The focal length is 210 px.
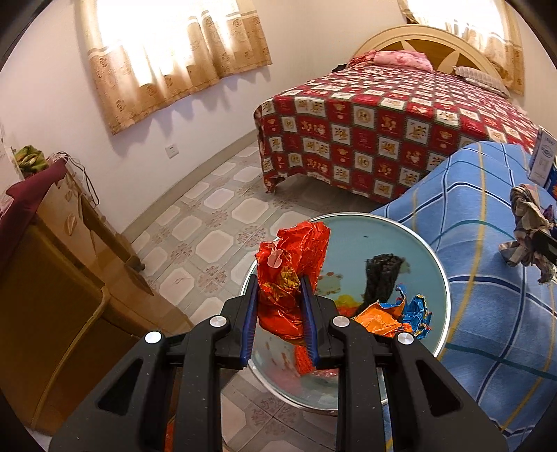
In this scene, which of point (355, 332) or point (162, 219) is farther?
point (162, 219)

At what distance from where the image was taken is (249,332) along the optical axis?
0.244 feet

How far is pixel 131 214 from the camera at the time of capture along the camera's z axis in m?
1.250

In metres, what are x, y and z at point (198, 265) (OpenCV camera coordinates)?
(-0.407, 0.184, 1.028)

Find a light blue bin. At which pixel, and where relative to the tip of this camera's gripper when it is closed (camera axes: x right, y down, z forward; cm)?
(411, 239), offset (15.0, -2.2, 8.0)

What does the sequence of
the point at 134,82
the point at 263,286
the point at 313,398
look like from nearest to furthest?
1. the point at 263,286
2. the point at 313,398
3. the point at 134,82

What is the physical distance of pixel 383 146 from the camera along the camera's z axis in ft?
2.181

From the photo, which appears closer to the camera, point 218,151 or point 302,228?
point 302,228

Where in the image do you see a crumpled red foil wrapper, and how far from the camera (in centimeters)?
(292, 264), 10.2 centimeters

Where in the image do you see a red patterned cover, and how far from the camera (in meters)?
(383, 132), 0.627 meters

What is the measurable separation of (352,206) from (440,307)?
95.8 cm

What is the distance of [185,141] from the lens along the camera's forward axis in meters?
1.393

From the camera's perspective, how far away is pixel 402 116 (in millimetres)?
538

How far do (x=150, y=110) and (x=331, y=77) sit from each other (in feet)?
3.731

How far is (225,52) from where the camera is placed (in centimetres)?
115.0

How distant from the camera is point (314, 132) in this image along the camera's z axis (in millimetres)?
820

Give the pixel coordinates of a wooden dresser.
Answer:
(52, 264)

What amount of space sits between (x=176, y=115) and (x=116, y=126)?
0.474 m

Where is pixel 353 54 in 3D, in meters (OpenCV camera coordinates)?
(0.874, -2.057, 1.791)

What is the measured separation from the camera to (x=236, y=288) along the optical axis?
897 millimetres

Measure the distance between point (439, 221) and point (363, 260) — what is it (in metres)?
0.138
